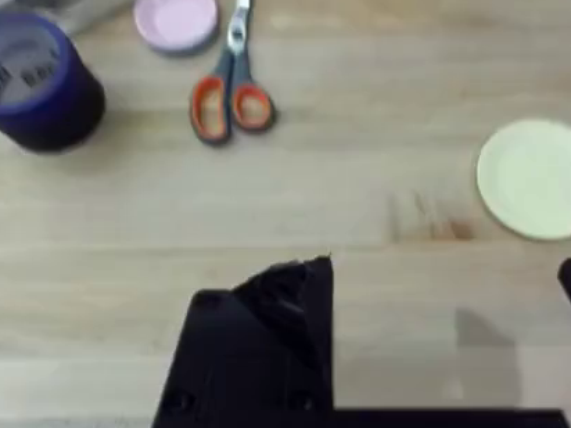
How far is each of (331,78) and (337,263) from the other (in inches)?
7.28

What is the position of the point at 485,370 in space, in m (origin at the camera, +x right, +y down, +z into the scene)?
(0.162, 0.126, 0.390)

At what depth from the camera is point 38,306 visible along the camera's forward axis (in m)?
0.443

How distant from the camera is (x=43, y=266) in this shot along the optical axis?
455 millimetres

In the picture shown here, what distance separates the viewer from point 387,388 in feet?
1.292

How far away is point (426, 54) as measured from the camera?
0.492 m

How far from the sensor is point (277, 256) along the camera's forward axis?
43.7 centimetres

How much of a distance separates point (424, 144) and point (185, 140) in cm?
22.2

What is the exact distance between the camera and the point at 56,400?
0.417 m

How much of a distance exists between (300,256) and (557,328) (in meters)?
0.223

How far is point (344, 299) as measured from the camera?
0.418m

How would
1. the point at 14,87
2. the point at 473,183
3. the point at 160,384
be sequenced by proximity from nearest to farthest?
the point at 160,384 < the point at 473,183 < the point at 14,87

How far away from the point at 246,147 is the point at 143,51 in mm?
150

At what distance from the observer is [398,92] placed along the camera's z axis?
48.0 centimetres

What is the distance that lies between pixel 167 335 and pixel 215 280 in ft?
0.195

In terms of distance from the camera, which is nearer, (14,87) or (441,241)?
(441,241)

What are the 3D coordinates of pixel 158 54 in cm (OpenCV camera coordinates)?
(-12.3, -15.7, 51.8)

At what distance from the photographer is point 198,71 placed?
0.507m

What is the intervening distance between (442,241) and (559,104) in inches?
7.09

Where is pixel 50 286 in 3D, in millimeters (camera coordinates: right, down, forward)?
(-198, 62, 448)

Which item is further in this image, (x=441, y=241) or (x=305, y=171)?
(x=305, y=171)

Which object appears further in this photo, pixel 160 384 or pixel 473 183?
pixel 473 183

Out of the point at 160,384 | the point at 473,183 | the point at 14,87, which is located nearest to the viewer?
the point at 160,384
